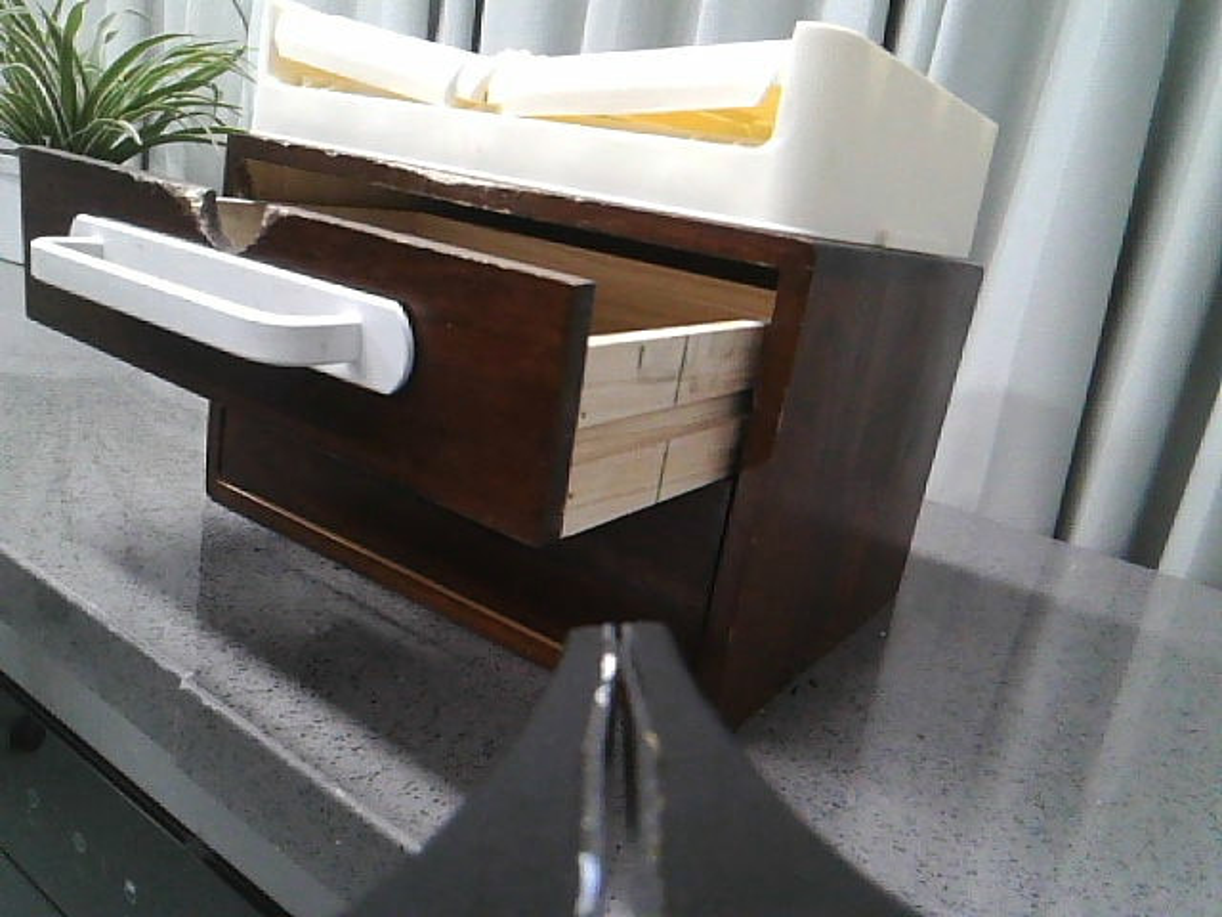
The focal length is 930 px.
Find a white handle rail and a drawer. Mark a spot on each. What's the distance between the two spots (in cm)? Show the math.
White handle rail: pixel (264, 314), depth ≈ 29.8 cm
Drawer: pixel (575, 392), depth ≈ 27.3 cm
Difference across the image ≈ 10.3 cm
Depth difference = 29.8 - 27.3 = 2.5 cm
Straight-line distance = √(difference across the image² + depth difference²) = √(10.3² + 2.5²) = 10.6 cm
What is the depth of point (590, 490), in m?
0.29
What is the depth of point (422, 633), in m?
0.44
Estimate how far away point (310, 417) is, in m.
0.33
